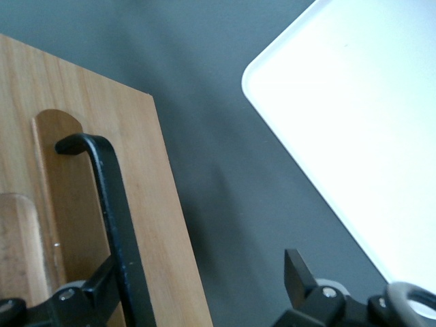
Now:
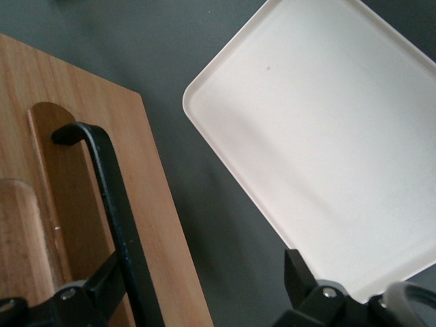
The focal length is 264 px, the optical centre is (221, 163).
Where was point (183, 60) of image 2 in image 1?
[243, 37]
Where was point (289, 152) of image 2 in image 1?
[365, 141]
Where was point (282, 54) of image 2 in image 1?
[363, 29]
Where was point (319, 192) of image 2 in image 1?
[400, 187]
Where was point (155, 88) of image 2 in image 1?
[210, 67]
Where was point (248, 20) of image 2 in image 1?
out of view
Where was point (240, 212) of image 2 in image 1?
[303, 205]
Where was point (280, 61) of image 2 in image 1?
[360, 37]
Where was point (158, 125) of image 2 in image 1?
[211, 107]
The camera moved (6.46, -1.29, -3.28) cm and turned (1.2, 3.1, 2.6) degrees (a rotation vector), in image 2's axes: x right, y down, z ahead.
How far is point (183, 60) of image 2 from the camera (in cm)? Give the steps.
Same point in image 1: (243, 37)
Lens distortion: small
With the camera's turn undone = (243, 37) rotated by (-1.2, -3.1, -2.6) degrees = (223, 43)
Disparity in x = 223 - 183 = 40 px
Pixels from centre = 223 - 221 = 2 px
Depth = (focal length × move right - pixels from centre × move ahead) / disparity = (264 × 6.46 - 2 × (-3.28)) / 40 = (1705.44 - (-6.56)) / 40 = 1712 / 40 = 42.8 cm
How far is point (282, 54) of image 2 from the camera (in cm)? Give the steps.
Same point in image 1: (363, 29)
Lens distortion: small
With the camera's turn undone = (363, 29) rotated by (-1.2, -3.1, -2.6) degrees = (338, 34)
Disparity in x = 338 - 282 = 56 px
Pixels from centre = 338 - 221 = 117 px
Depth = (focal length × move right - pixels from centre × move ahead) / disparity = (264 × 6.46 - 117 × (-3.28)) / 56 = (1705.44 - (-383.76)) / 56 = 2089.2 / 56 = 37.3 cm
